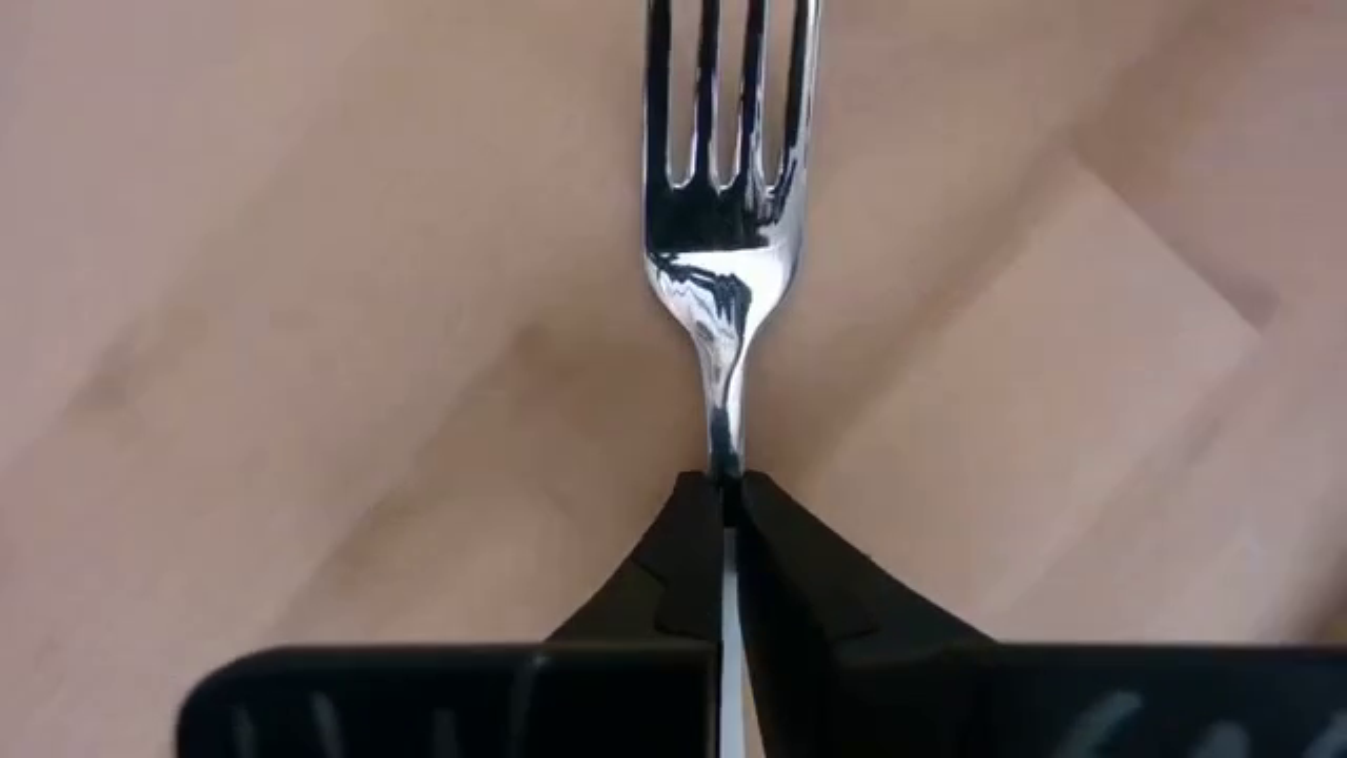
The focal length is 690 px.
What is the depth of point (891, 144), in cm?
10.6
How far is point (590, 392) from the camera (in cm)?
10.7
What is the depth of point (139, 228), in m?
0.101
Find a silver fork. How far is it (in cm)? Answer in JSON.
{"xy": [722, 230], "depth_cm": 10.1}
